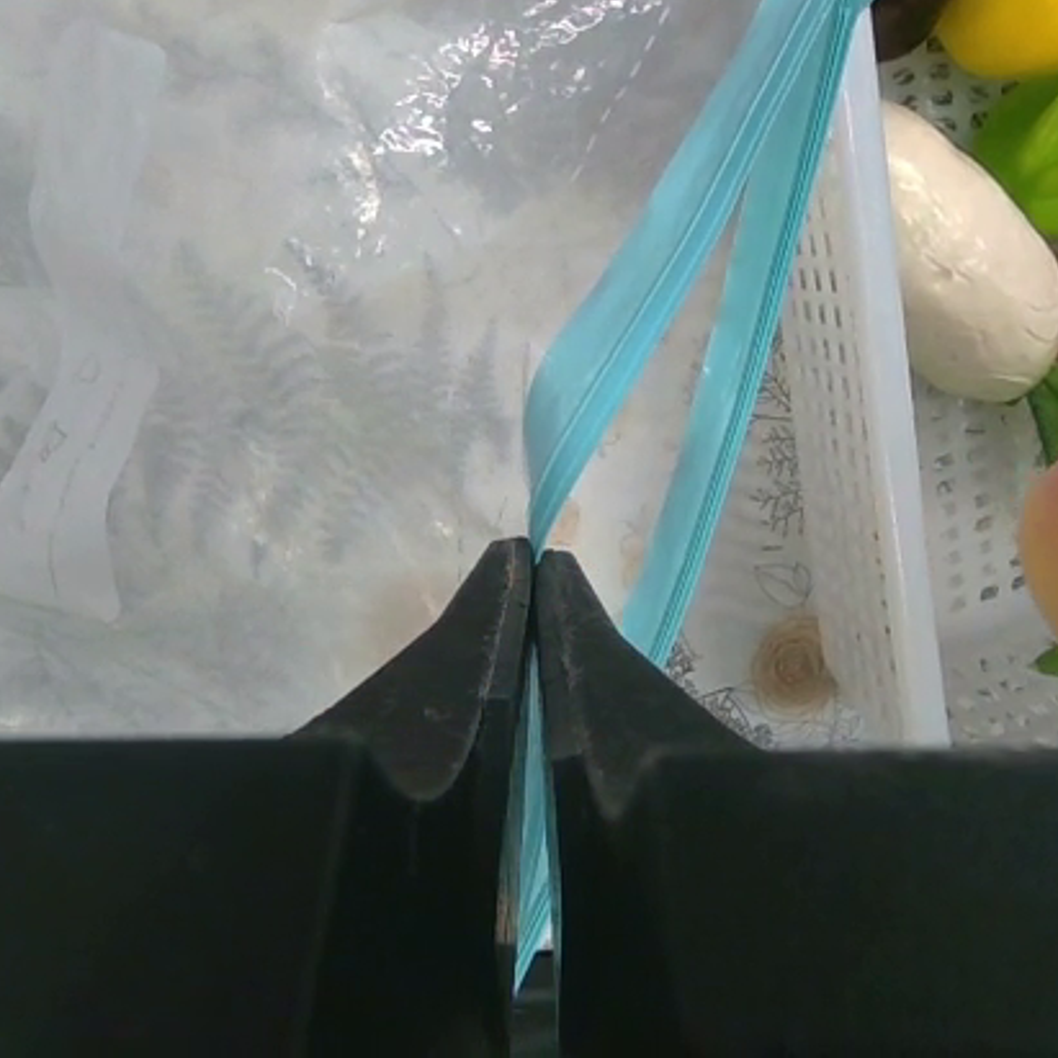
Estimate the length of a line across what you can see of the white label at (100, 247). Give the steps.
True span ≈ 16.1 cm
Opposite edges: (42, 604), (134, 40)
Span in pixels = √((134 − 42)² + (604 − 40)²) = 571 px
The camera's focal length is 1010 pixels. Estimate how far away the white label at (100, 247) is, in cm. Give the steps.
Depth = focal length × true span ÷ span in pixels = 1010 × 16.1 ÷ 571 = 28.5 cm
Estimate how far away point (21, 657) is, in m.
0.288
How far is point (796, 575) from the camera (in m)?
0.373
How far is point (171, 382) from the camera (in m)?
0.293
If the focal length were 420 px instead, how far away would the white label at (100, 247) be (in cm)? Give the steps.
Depth = focal length × true span ÷ span in pixels = 420 × 16.1 ÷ 571 = 11.8 cm
